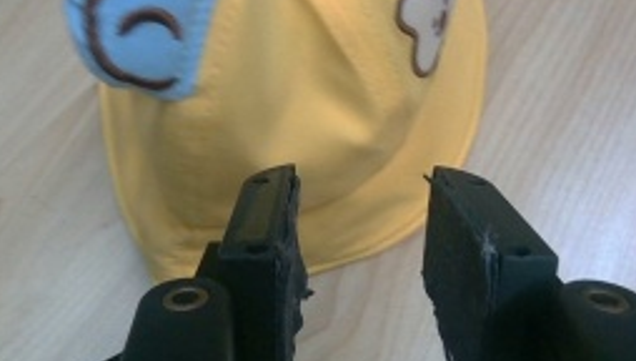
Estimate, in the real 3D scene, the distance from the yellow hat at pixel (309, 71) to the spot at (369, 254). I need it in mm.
It's about 93 millimeters.
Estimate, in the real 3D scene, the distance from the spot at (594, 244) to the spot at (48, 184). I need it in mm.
It's about 252 millimeters.
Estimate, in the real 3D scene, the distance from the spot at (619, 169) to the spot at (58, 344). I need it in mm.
It's about 264 millimeters.
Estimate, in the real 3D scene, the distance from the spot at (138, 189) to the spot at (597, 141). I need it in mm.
It's about 211 millimeters.
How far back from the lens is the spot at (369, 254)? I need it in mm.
237 millimeters, roughly.
